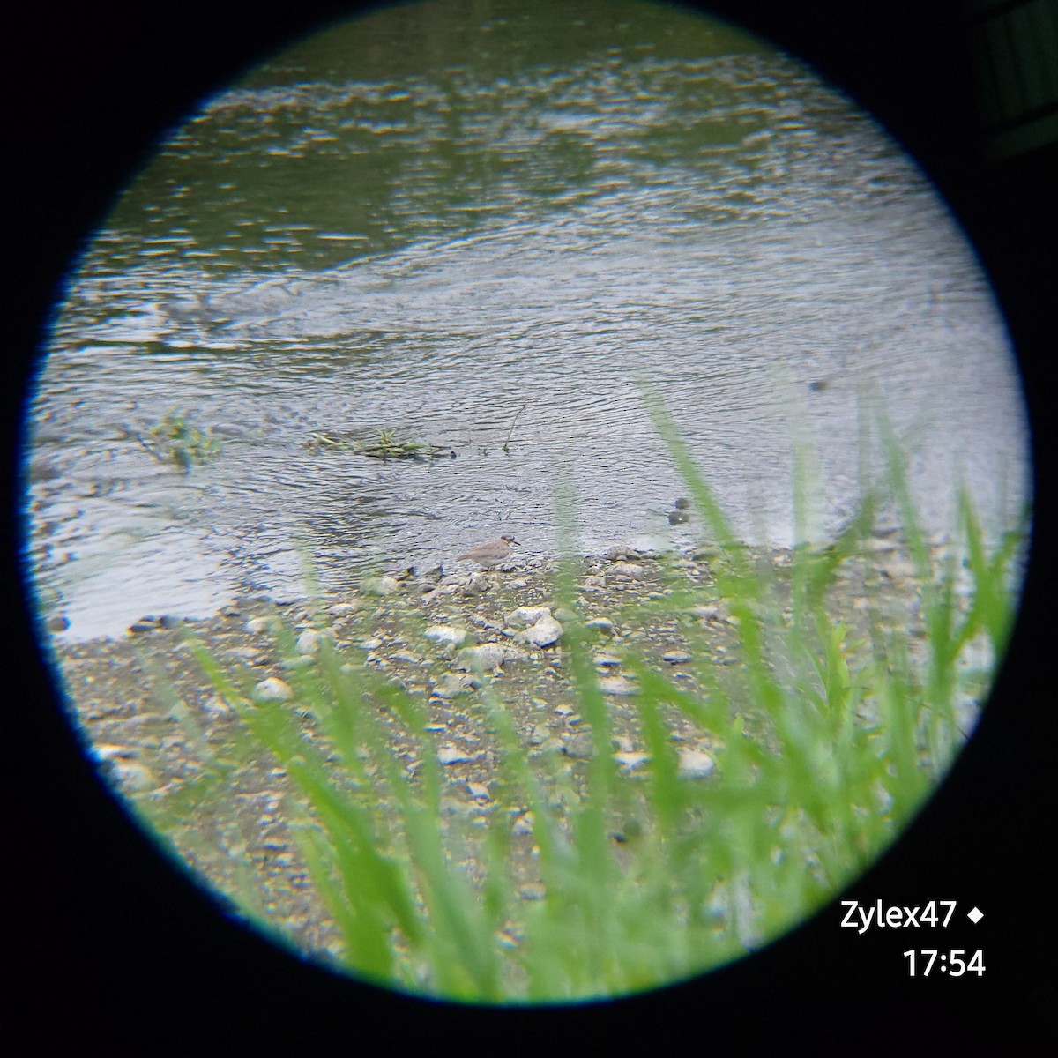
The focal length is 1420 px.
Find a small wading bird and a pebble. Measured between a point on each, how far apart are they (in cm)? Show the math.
Small wading bird: pixel (488, 551), depth: about 340.5 cm
Pebble: pixel (487, 656), depth: about 304.8 cm
Gap in the image plane: about 21.9 cm
Depth gap = 340.5 - 304.8 = 35.7 cm
Straight-line distance = sqrt(gap in the image plane^2 + depth gap^2) = sqrt(21.9^2 + 35.7^2) = 41.9 cm
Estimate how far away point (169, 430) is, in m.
3.887
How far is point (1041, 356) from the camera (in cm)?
233.5
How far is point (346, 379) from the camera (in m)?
4.123
